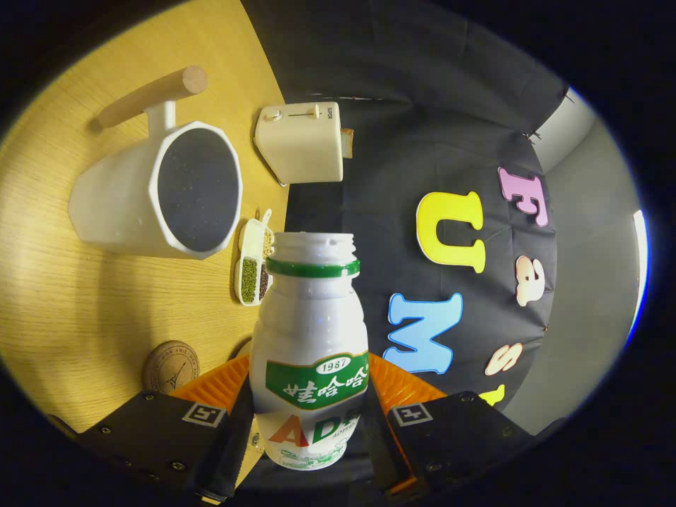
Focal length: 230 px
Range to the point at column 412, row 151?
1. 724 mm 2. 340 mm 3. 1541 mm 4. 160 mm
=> 1
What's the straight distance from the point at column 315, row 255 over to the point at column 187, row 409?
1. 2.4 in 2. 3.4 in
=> 2
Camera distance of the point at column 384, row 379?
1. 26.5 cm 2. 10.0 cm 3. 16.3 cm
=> 2
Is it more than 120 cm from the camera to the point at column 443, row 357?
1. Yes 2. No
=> 2
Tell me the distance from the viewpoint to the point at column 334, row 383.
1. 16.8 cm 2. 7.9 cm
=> 2
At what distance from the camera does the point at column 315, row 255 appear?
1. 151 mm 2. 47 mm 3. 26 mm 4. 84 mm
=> 4
